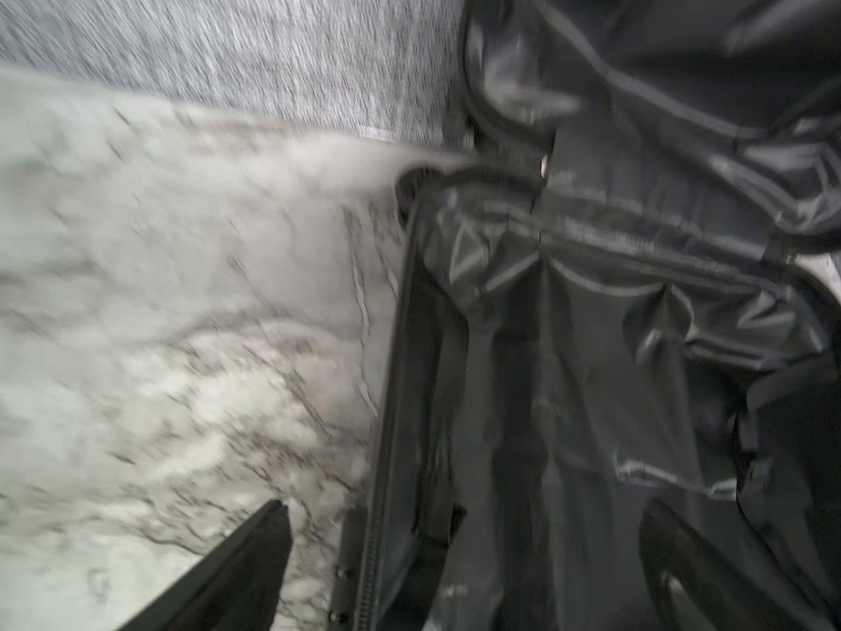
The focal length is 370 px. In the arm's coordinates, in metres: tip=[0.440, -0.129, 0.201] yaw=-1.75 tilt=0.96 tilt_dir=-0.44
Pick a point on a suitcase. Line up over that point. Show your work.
Suitcase: pixel (735, 502)
Going straight down, the gripper lands at: (363, 504)
Error right in the picture ≈ 0.345 m
Error up in the picture ≈ -0.001 m
Picture right, in the arm's axes = (cos(yaw), sin(yaw)) = (cos(-1.75), sin(-1.75)) = (-0.178, -0.984)
Picture up, in the arm's axes = (-sin(yaw), cos(yaw)) = (0.984, -0.178)
Move = error right × picture right + error up × picture up = 0.345 × (-0.178, -0.984) + (-0.001) × (0.984, -0.178) = (-0.062, -0.339) m
Goal = tip + move = (0.440, -0.129) + (-0.062, -0.339) = (0.378, -0.468) m
Distance to move = √((-0.062)² + (-0.339)²) = 0.345 m
Lined up to begin with (within 0.02 m)? 0.345 ≥ 0.02, so no
